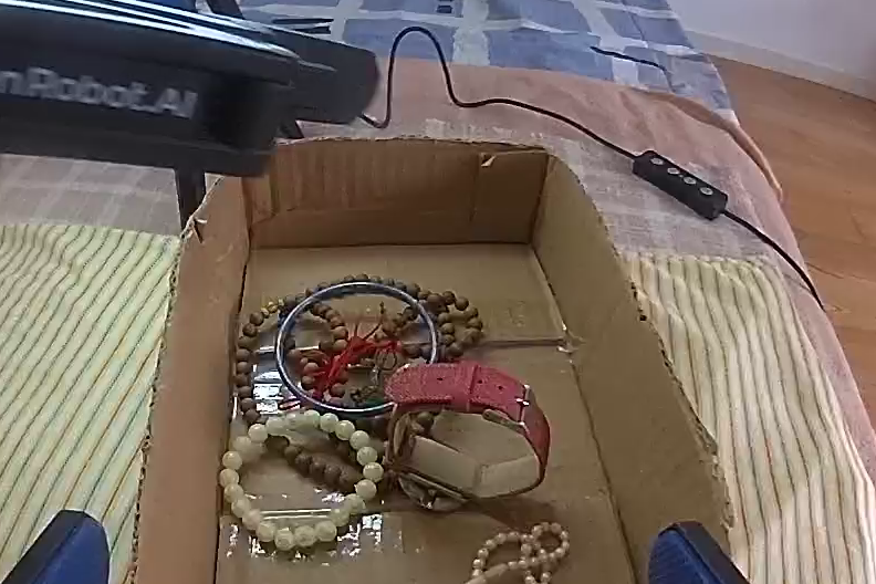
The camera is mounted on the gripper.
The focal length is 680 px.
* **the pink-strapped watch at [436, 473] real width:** 58 millimetres
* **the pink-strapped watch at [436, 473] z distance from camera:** 249 millimetres
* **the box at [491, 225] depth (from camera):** 359 millimetres
